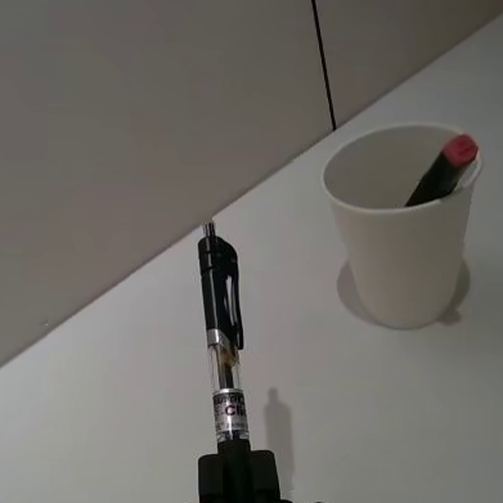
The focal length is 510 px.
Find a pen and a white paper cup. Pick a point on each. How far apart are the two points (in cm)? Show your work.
Pen: at (459, 151), depth ≈ 24.3 cm
White paper cup: at (405, 252), depth ≈ 28.0 cm
Difference in the image plane ≈ 4.7 cm
Depth difference = 28.0 - 24.3 = 3.7 cm
Total distance = √(difference in the image plane² + depth difference²) = √(4.7² + 3.7²) = 6.0 cm
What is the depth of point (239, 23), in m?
0.399
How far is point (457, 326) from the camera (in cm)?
30.3
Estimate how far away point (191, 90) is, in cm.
40.6
